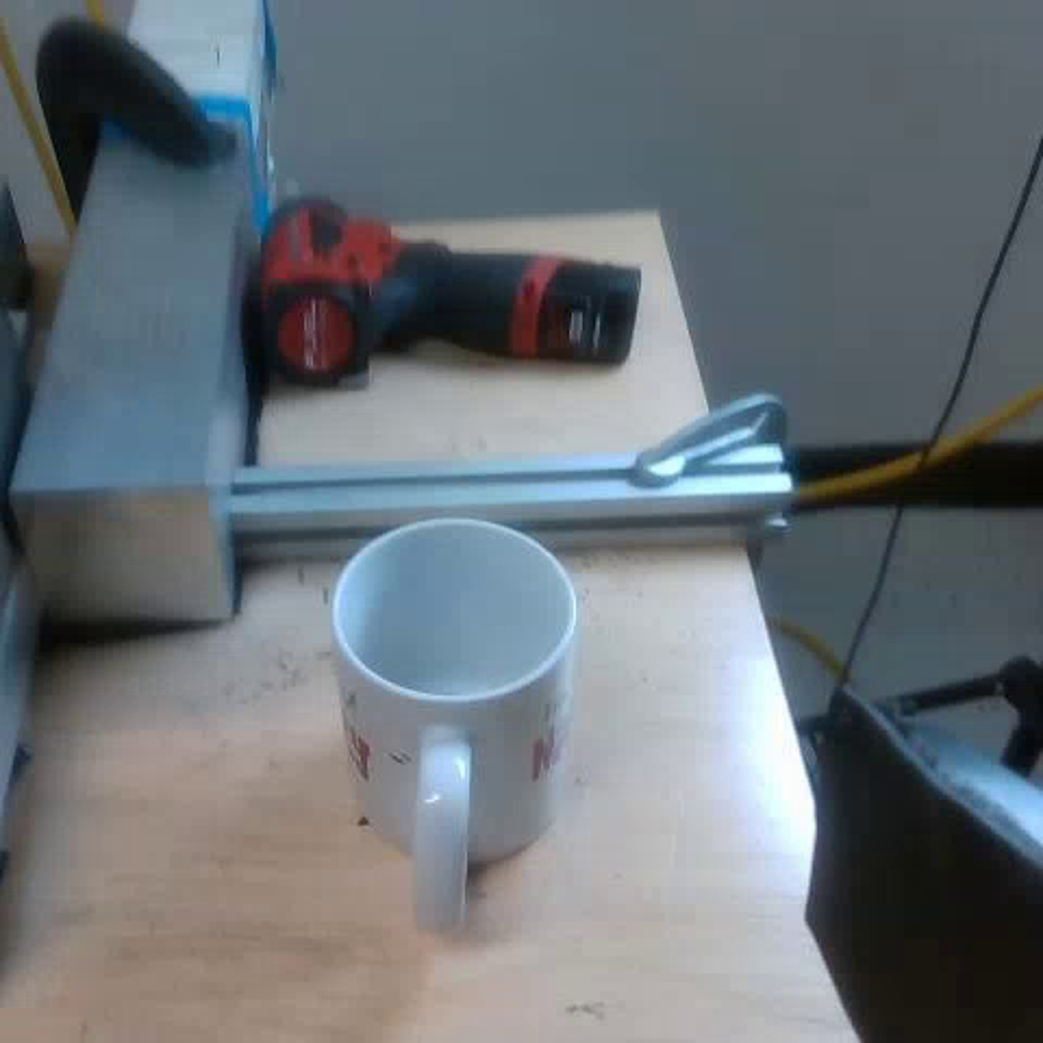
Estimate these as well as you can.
Prompt: To move the red-black drill to the centre of the picture, should it be slid left or right?
Response: right

Prompt: If this photo were flipped horizontally, which side would the red-black drill be on, right or left?
Response: right

